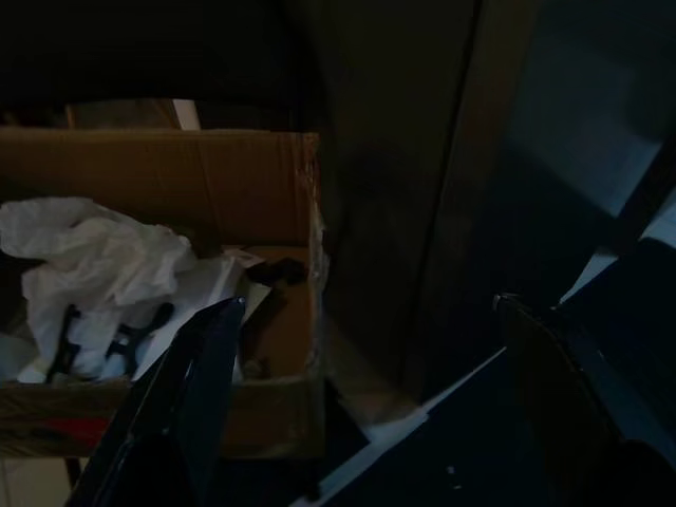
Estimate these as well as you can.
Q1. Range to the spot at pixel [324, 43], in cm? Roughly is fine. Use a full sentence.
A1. The distance between the lens and the spot at pixel [324, 43] is 55 centimetres.

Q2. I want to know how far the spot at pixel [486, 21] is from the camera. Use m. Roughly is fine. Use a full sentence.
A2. In camera coordinates, the spot at pixel [486, 21] has a depth of 0.35 metres.

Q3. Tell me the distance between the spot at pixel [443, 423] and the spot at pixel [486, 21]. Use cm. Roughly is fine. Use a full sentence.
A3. The vector from the spot at pixel [443, 423] to the spot at pixel [486, 21] has a length of 69 centimetres.

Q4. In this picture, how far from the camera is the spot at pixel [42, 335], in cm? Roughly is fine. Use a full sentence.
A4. The camera is separated from the spot at pixel [42, 335] by 43 centimetres.

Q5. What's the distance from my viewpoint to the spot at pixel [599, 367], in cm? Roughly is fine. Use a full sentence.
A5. The spot at pixel [599, 367] is at a depth of 8 centimetres.

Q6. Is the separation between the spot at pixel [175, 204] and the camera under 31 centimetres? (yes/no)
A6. no

